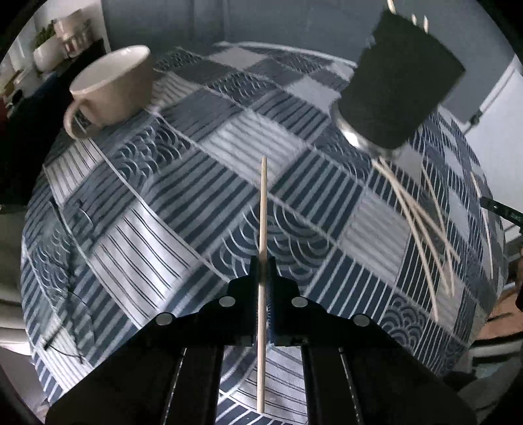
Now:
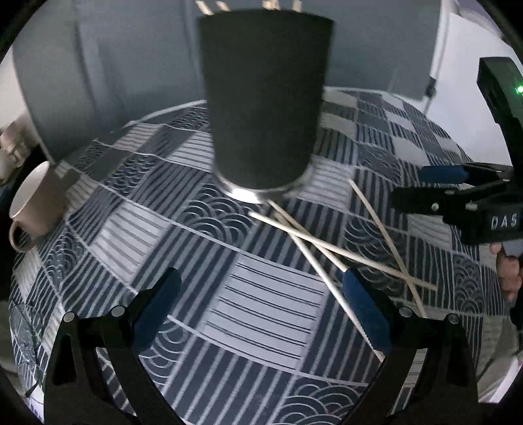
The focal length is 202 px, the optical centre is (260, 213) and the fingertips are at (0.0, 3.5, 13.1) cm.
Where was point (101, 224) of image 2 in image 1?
[216, 125]
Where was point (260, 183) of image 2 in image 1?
[378, 140]
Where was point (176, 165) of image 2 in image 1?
[296, 98]
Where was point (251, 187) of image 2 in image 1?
[370, 139]
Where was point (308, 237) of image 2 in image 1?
[405, 192]
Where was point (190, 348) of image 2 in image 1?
[330, 259]
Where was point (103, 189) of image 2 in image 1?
[209, 93]
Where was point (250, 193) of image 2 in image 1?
[366, 143]
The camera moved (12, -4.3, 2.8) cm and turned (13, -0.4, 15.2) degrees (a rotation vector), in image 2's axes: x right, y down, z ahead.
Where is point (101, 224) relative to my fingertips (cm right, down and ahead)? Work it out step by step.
In image 1: (216, 125)
Lens distortion: too large to triangulate
Depth ≈ 17.5 cm
Right of the camera ≈ -18.0 cm
Down from the camera ≈ 1.3 cm
From the fingertips = (right, down, depth) - fingertips = (-18.0, 1.3, 17.5) - (0.0, 3.5, 13.1) = (-18.0, -2.2, 4.4) cm
If I closed now, would that point be between the fingertips? no
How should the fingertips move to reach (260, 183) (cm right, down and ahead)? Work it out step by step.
In image 1: (378, 140)
Lens distortion: too large to triangulate
Depth ≈ 18.5 cm
Right of the camera = (x - centre x) * depth / focal length = (260 - 260) * 18.5 / 202 = 0.0 cm
Down from the camera = (y - centre y) * depth / focal length = (183 - 213) * 18.5 / 202 = -2.7 cm
From the fingertips = (right, down, depth) - fingertips = (0.0, -2.7, 18.5) - (0.0, 3.5, 13.1) = (0.0, -6.2, 5.4) cm
If I closed now, would that point be between the fingertips? no
